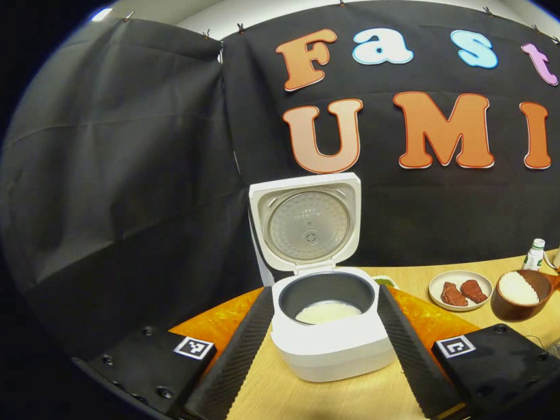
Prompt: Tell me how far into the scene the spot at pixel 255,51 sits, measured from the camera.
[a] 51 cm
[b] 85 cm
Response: [b] 85 cm

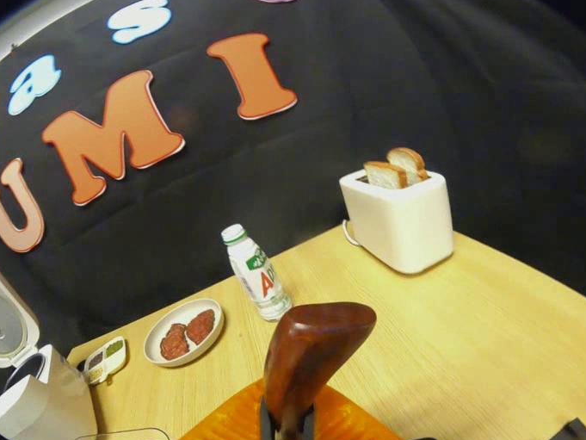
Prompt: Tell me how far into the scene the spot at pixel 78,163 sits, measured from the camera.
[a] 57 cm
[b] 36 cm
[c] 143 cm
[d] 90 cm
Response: [a] 57 cm

